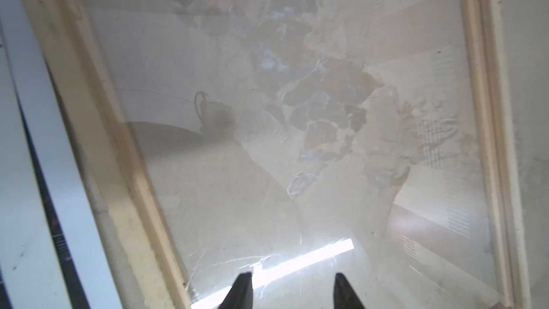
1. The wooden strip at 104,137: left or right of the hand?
left
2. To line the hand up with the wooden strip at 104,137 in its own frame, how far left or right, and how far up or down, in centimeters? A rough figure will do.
10 to the left / 4 up
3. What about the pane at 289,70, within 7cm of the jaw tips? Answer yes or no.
no
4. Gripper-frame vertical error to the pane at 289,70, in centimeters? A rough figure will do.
6 up
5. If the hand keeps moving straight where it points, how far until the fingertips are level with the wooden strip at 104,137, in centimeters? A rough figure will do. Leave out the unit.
6
